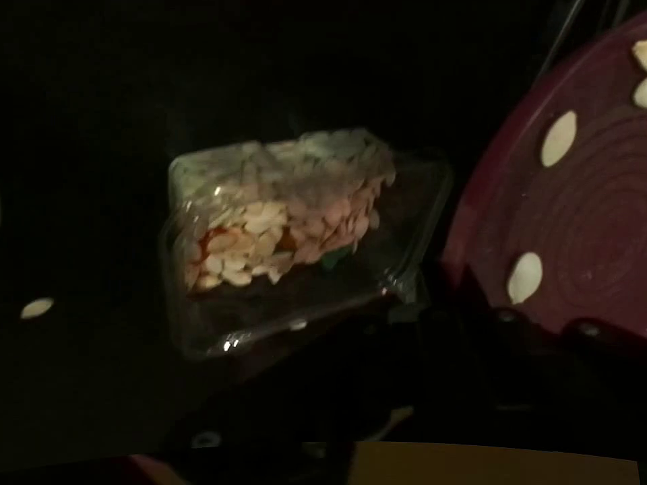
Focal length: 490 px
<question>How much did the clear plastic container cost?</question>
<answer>I can't tell its price from the photo.</answer>
<question>What distance separates the surface at (x=108, y=113) from the camera, in centimetres? No need to be exact.</question>
<answer>25</answer>
<question>In this image, is the surface at (x=162, y=431) over 30 cm away from the camera? Write 1 for yes and 0 for no.</question>
<answer>1</answer>
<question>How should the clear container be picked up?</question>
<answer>Gently, keeping it level to avoid spilling.</answer>
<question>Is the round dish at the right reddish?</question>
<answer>Yes, it is a dark reddish-pink.</answer>
